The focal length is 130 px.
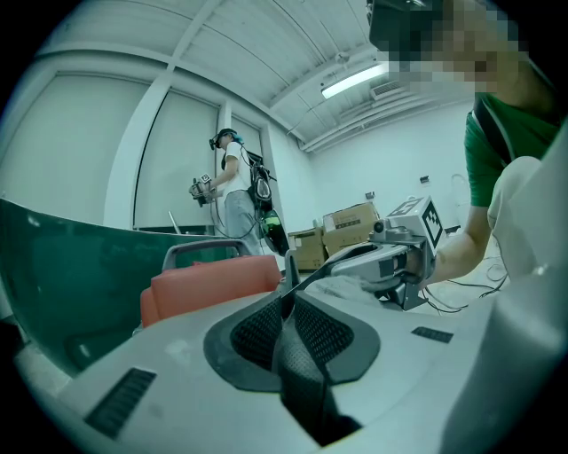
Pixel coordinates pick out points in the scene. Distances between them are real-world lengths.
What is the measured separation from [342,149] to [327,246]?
8.144 feet

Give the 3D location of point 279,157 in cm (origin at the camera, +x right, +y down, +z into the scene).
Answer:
(-11.4, -116.5, 209.3)

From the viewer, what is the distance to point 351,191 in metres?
2.597

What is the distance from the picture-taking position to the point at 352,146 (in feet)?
8.244

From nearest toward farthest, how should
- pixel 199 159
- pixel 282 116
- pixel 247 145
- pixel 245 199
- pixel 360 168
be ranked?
pixel 245 199
pixel 199 159
pixel 247 145
pixel 282 116
pixel 360 168

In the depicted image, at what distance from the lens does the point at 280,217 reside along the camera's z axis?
1.873 metres

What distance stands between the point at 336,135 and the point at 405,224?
3108 mm

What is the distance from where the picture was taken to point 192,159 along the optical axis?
1.188m

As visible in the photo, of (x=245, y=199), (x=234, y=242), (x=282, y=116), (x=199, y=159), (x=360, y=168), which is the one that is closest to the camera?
(x=234, y=242)

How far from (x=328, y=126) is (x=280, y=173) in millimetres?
1849

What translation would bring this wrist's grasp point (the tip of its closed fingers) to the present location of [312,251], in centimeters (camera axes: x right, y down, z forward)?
(30.2, 23.1, 140.8)

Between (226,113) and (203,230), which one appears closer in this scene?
(203,230)

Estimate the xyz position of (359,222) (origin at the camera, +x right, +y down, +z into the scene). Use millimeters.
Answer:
(703, -45, 1183)

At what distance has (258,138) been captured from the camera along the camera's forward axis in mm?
2100

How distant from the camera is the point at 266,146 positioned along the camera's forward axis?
2040mm

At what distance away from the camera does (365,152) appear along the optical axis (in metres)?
2.370

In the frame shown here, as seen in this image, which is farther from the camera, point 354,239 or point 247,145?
point 247,145

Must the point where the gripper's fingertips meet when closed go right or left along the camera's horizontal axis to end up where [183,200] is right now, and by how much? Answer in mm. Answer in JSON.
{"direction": "left", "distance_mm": 986}

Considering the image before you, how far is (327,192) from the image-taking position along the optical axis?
289.4 centimetres

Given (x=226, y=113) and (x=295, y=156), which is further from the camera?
(x=295, y=156)

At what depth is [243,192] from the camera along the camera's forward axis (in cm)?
92.0

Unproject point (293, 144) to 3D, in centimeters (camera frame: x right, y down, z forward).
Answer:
(15.9, -180.1, 263.8)

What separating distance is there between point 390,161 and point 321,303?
3148 mm

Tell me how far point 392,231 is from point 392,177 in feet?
9.437

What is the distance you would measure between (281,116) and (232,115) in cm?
96.7

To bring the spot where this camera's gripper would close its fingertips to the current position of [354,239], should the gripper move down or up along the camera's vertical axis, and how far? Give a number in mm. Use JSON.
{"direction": "down", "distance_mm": 73}

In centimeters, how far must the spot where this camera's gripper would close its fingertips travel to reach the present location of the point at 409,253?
15.2
